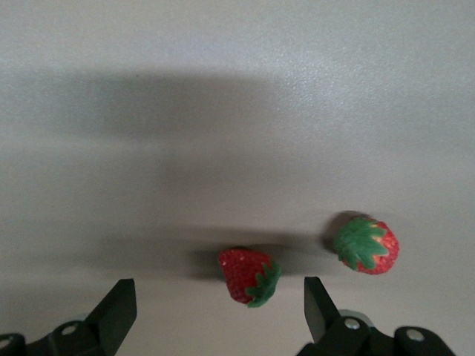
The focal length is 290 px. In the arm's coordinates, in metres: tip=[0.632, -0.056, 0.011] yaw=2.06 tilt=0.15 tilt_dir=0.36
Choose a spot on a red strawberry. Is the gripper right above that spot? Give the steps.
Red strawberry: pixel (251, 274)
Going straight down, the gripper lands at: (220, 280)
Error right in the picture ~ 0.018 m
Error up in the picture ~ 0.010 m
Picture right, in the arm's axes = (cos(yaw), sin(yaw)) = (cos(2.06), sin(2.06)) = (-0.470, 0.883)
Picture up, in the arm's axes = (-sin(yaw), cos(yaw)) = (-0.883, -0.470)
Move = error right * picture right + error up * picture up = 0.018 * (-0.470, 0.883) + 0.010 * (-0.883, -0.470) = (-0.017, 0.011) m
Target = tip + move = (0.632, -0.056) + (-0.017, 0.011) = (0.615, -0.045) m
Length of the move = sqrt((-0.017)**2 + 0.011**2) = 0.02025 m
Lined up (within 0.02 m)? 0.02025 >= 0.02, so no
